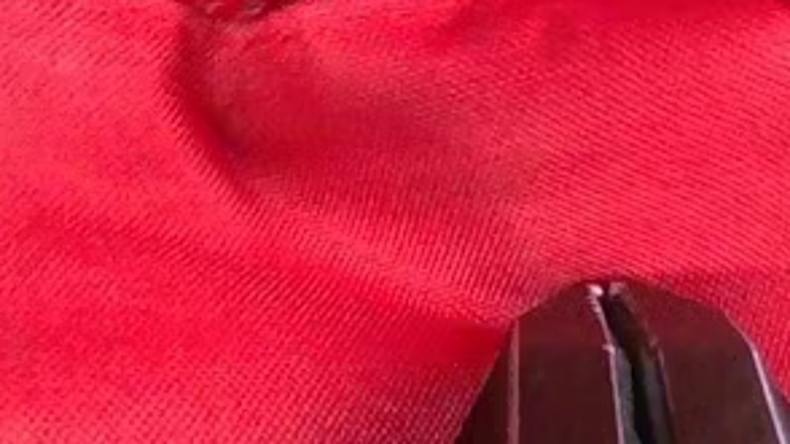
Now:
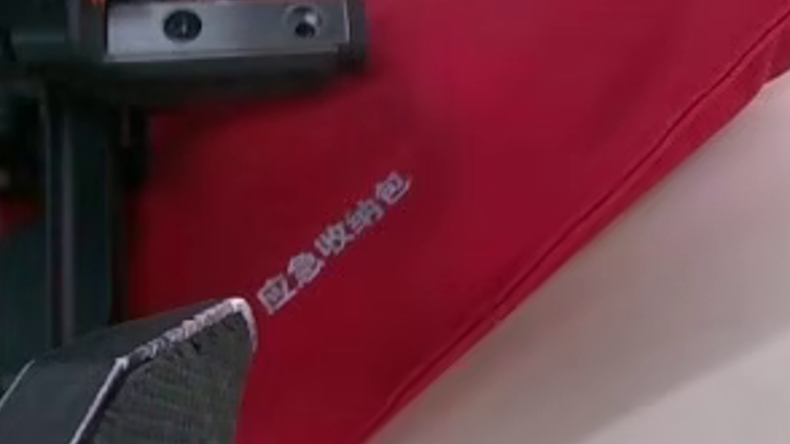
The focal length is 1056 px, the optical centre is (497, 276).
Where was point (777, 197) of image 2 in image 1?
out of view
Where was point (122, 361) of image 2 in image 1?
on the gripper
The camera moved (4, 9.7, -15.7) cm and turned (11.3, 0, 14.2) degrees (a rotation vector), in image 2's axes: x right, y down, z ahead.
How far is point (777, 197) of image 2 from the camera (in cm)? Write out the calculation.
Match in image 1: out of view, so can't triangulate
Estimated depth ~ 22.1 cm
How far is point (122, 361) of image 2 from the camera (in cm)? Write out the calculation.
Match in image 1: it moves with the camera, so can't triangulate
Estimated depth ~ 7.7 cm
